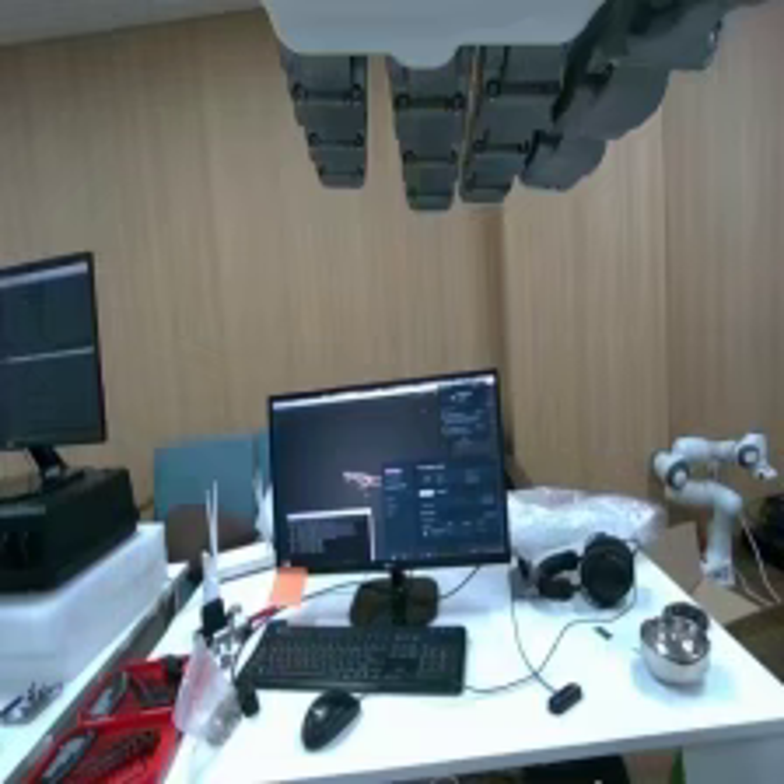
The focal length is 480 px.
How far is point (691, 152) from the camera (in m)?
2.802
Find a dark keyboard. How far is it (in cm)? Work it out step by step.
Position in the image: (393, 659)
Edge pixels: (253, 657), (463, 661)
Size in the image = sqrt((463 - 253)^2 + (661 - 657)^2) = 210 px
Physical size ≈ 43.1 cm
Depth = focal length * physical size / size in the image = 480 * 43.1 / 210 = 98.5 cm
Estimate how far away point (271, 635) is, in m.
1.053
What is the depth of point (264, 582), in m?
1.313
